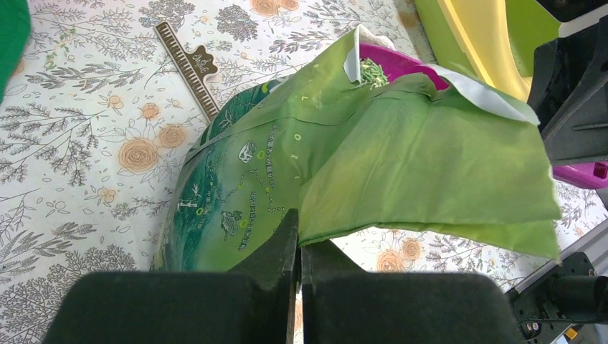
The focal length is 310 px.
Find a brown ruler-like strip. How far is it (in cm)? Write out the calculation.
Pixel: (195, 64)
Edge pixels: (181, 74), (212, 56)
Size in the image = √((212 - 181)² + (74 - 56)²) = 36 px
Real size ≈ 4.4 cm
Distance = focal length × real size / size in the image = 310 × 4.4 / 36 = 37.9 cm
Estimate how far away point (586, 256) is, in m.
0.506
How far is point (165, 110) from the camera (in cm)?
35.8
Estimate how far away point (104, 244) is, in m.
0.298
